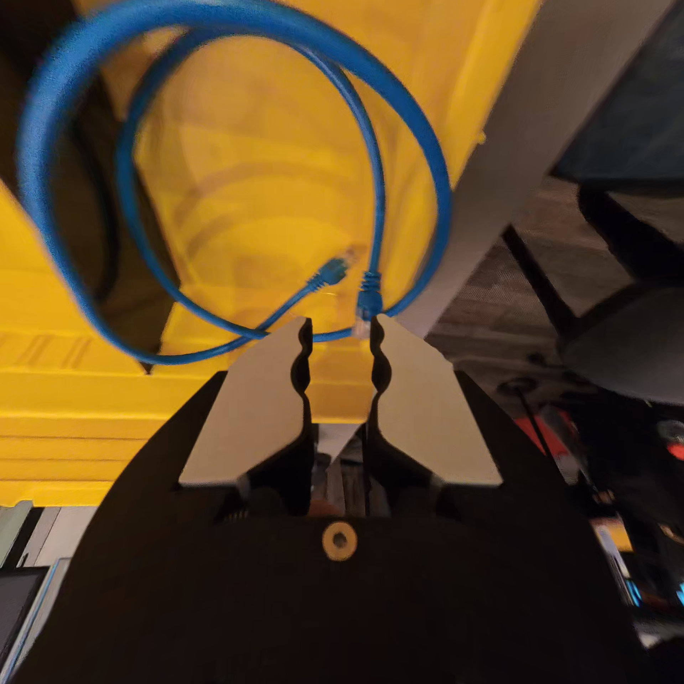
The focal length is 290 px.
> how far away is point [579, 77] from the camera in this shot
about 129 millimetres
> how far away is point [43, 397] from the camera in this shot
about 161 millimetres
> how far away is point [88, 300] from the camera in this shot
about 119 millimetres
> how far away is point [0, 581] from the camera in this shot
about 957 millimetres
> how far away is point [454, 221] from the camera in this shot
about 184 millimetres
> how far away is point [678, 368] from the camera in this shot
about 180 millimetres
